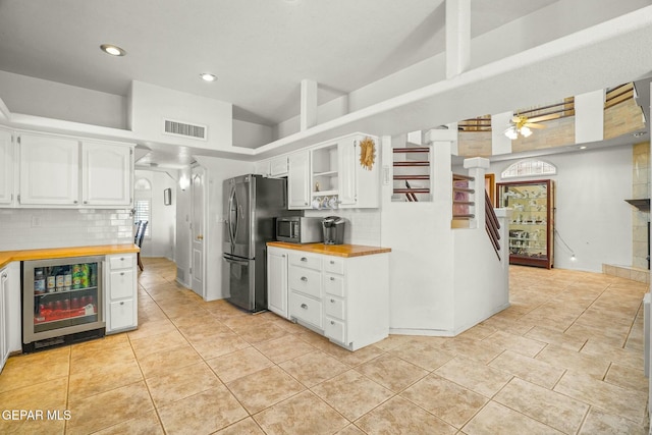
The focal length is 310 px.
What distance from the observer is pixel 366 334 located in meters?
3.14

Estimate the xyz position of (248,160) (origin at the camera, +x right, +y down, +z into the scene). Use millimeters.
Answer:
(-1289, -943, 5145)

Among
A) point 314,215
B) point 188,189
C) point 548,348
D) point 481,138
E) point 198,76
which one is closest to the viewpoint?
point 548,348

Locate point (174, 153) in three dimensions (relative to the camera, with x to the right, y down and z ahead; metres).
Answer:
(-2.22, -0.94, 4.57)

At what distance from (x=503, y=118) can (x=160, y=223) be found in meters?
9.70

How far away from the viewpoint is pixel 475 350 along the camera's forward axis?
2998 mm

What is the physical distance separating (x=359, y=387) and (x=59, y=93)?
466 cm

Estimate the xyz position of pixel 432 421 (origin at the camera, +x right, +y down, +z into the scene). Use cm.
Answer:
(68, 130, 199)

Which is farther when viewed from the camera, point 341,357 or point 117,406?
point 341,357

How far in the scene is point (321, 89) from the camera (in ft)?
12.9

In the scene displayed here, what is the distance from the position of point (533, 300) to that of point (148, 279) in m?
6.82

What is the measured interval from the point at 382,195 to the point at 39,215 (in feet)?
13.0

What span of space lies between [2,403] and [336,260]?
268 cm

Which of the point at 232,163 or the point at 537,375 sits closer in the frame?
the point at 537,375

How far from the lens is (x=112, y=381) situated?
8.05 ft

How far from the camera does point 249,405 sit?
7.03ft

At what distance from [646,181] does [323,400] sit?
7.70 meters

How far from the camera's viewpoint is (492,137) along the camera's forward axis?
773 centimetres

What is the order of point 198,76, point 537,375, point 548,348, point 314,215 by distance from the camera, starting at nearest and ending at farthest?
point 537,375 < point 548,348 < point 198,76 < point 314,215

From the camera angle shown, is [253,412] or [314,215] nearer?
[253,412]

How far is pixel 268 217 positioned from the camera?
428 cm

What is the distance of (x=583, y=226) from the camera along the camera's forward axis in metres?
7.06

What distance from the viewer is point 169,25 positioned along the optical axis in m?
2.64
